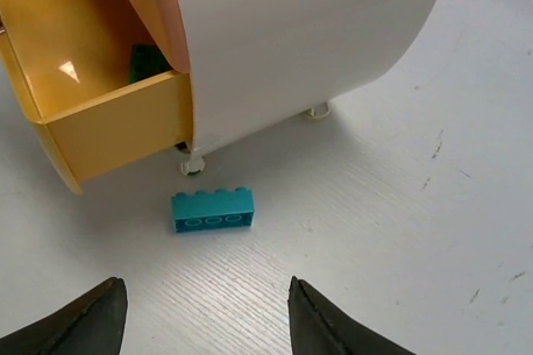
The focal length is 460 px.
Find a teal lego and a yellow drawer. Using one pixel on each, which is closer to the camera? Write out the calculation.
Teal lego: at (200, 210), depth ≈ 35.2 cm
Yellow drawer: at (64, 28), depth ≈ 31.6 cm
Compare the depths: 31.6 < 35.2
Closer to the camera: yellow drawer
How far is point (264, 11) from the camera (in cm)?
21.1
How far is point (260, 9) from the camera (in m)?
0.209
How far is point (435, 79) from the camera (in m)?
0.439
